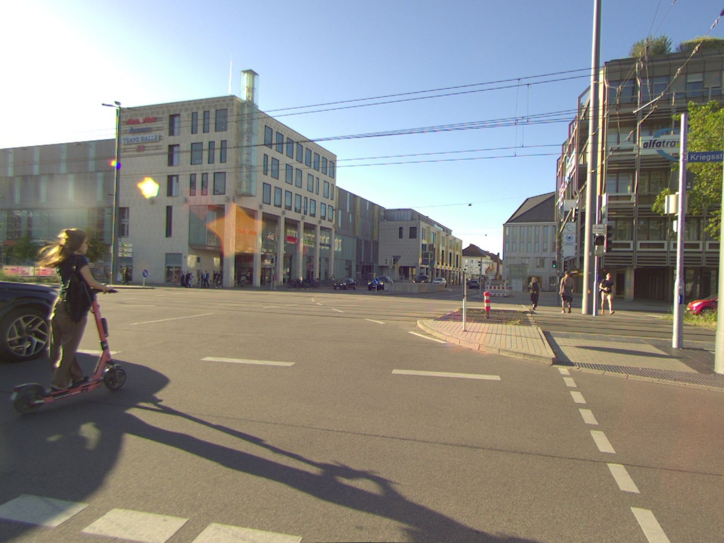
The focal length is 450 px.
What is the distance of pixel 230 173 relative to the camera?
51.1 meters

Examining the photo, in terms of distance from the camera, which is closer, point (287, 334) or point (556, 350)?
point (556, 350)

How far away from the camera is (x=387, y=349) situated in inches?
301

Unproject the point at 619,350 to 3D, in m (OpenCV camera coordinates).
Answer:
(4.55, 1.35, 7.81)

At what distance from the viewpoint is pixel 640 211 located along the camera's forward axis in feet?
128

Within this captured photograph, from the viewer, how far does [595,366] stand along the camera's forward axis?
6624 mm

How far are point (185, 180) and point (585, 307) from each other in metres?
47.1

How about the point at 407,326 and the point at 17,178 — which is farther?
the point at 17,178

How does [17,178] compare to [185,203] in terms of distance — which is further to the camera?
[17,178]

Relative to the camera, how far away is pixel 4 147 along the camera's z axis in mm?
63225

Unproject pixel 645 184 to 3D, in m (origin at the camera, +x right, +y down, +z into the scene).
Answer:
(25.11, -7.36, 39.26)

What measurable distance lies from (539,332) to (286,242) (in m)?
61.3

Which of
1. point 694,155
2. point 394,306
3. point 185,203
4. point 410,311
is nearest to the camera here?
point 694,155

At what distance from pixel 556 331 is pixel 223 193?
153 feet

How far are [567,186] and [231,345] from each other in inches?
1825

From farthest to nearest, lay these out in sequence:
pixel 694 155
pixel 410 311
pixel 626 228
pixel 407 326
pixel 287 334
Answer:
pixel 626 228 > pixel 410 311 > pixel 407 326 > pixel 287 334 > pixel 694 155

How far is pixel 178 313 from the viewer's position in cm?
1225

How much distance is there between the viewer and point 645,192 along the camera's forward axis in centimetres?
3915

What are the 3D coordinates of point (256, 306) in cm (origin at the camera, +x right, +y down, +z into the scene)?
(-351, 112, 1488)

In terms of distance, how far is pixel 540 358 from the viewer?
713 centimetres

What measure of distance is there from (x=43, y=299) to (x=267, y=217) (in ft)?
200

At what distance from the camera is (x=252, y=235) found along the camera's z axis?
55.7m

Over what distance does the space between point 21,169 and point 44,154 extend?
4637 millimetres
